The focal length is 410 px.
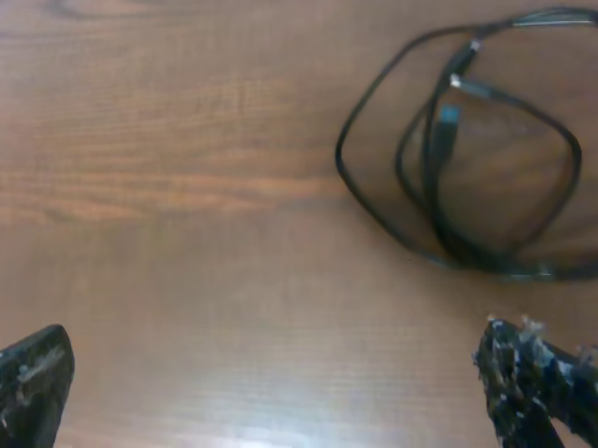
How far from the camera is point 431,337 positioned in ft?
0.86

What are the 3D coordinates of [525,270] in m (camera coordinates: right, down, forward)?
(0.141, 0.029, 0.264)

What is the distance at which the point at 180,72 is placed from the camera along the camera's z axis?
1.160 feet

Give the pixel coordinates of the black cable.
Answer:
(446,131)

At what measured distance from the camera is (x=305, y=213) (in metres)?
0.30

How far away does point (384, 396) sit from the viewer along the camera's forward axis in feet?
0.84

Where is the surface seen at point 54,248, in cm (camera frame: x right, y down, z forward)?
(-20.9, 2.1, 32.8)

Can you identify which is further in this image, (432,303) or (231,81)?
(231,81)

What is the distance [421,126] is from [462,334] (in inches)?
5.78

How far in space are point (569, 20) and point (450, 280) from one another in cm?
21.0

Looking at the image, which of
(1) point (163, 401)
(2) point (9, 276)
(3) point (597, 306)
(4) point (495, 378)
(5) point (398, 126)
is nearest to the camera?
(4) point (495, 378)

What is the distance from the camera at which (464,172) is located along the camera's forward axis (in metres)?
0.29

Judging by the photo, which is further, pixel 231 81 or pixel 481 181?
pixel 231 81

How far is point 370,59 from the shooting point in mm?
324

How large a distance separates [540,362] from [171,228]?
27.9 centimetres

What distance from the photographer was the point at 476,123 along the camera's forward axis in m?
0.29

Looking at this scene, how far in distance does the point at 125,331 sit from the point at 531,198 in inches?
11.86

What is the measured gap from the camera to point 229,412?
270 mm
